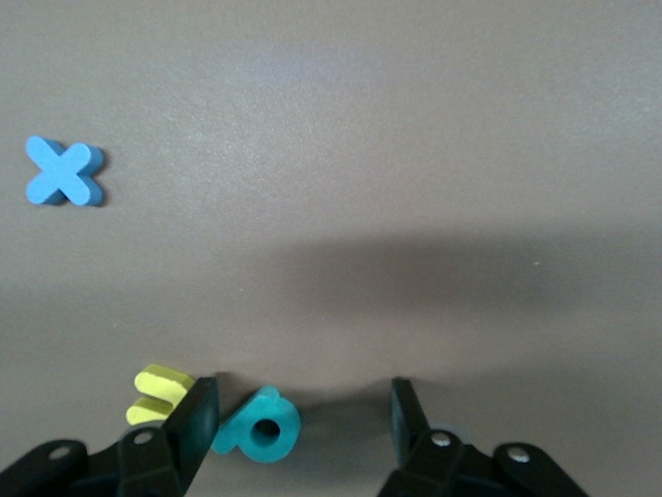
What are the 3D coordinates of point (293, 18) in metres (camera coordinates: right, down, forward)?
(-0.014, -0.082, 0.140)

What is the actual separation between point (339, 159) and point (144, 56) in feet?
0.265

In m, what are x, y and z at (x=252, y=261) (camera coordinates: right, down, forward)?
(-0.030, 0.004, 0.150)

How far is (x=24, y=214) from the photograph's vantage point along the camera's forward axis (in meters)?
0.154

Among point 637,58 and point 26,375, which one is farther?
point 26,375

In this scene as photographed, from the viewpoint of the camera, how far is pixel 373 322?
0.150 m

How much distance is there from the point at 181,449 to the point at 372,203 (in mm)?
100

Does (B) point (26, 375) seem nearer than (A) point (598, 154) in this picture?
No

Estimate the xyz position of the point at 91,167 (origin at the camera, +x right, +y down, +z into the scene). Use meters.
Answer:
(-0.089, -0.030, 0.146)

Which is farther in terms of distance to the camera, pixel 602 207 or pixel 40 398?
pixel 40 398

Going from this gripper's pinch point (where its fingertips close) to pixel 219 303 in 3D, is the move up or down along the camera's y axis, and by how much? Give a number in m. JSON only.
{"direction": "up", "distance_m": 0.039}

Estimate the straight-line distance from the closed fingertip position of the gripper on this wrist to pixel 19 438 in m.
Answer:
0.121

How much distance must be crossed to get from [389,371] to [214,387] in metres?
0.066

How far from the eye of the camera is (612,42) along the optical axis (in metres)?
0.134

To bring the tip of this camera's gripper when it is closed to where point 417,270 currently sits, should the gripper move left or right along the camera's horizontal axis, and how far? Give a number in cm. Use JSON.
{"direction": "right", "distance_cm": 4.1}

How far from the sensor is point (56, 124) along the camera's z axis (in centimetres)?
14.9

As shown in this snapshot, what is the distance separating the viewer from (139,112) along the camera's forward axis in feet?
0.482

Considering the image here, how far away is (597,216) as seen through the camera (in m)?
0.140

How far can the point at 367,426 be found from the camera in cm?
15.4

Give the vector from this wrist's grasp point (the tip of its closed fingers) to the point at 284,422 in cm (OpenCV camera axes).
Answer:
(-0.7, 0.4, -1.8)

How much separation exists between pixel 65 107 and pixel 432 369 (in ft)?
0.555

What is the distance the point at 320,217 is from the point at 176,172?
0.056 metres

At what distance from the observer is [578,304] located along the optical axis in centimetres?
14.4

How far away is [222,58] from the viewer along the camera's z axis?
143 mm
